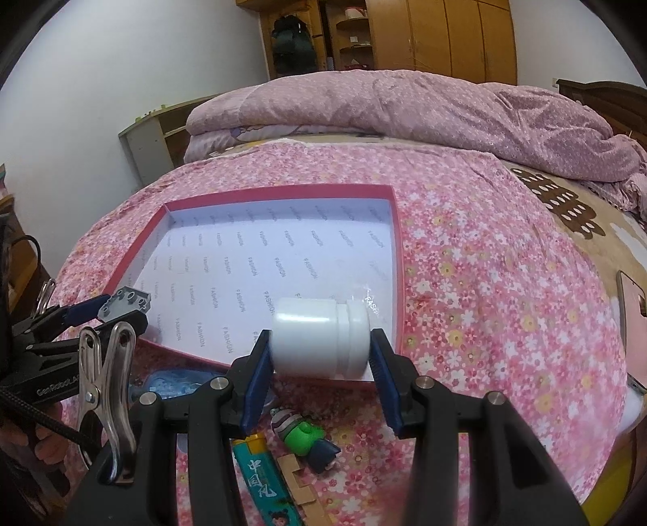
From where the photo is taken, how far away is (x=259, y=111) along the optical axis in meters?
0.634

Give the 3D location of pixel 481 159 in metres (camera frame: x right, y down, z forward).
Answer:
(0.303, -0.218, 0.373)

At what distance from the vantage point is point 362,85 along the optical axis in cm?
56.4

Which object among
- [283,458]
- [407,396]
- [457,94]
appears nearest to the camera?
[407,396]

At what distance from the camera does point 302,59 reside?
2.174m

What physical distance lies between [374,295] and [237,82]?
2.925 metres

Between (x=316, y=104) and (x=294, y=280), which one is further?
(x=316, y=104)

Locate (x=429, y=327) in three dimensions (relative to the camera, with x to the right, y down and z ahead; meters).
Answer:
(0.073, 0.039, 0.159)

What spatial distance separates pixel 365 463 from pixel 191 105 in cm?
179.6

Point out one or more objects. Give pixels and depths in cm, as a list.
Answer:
- white jar (319,333): 10.5 cm
- plate (125,305): 14.9 cm
- green lighter (263,477): 10.4 cm

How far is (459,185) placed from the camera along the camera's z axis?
0.302 m

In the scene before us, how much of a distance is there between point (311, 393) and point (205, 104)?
1025 millimetres

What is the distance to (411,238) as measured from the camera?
21.5cm

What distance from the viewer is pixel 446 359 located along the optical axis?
0.468 ft

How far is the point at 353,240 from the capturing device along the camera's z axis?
219mm

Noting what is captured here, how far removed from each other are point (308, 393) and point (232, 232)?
18.2cm

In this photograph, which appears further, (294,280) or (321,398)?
(294,280)

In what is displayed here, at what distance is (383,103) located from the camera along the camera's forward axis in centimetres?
54.9
